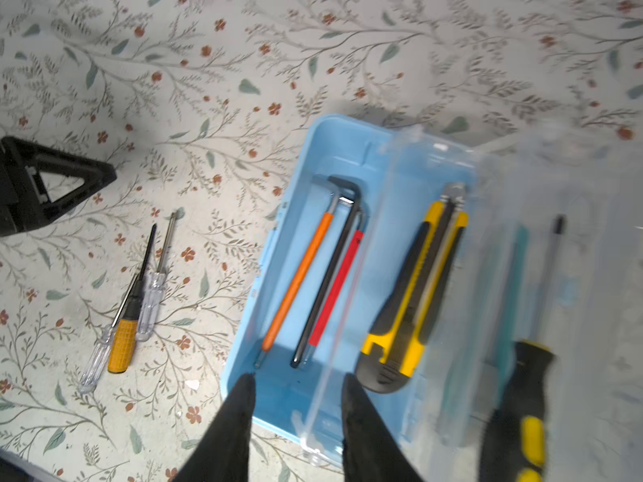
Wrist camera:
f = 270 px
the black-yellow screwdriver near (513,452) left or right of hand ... right
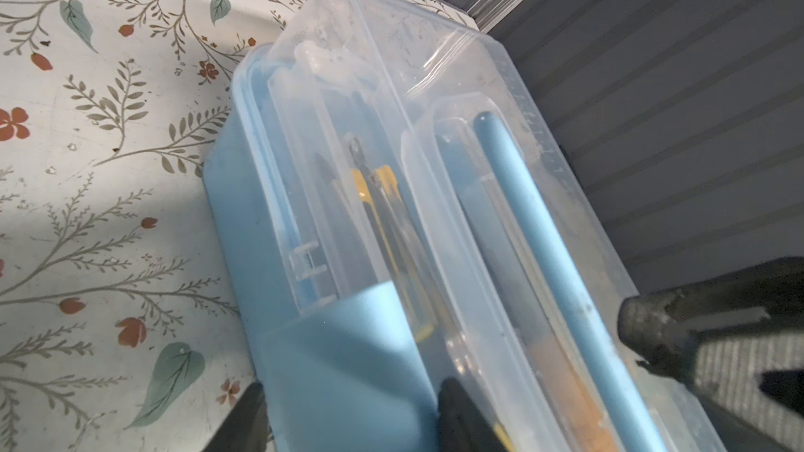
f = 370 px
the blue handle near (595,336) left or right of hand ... right
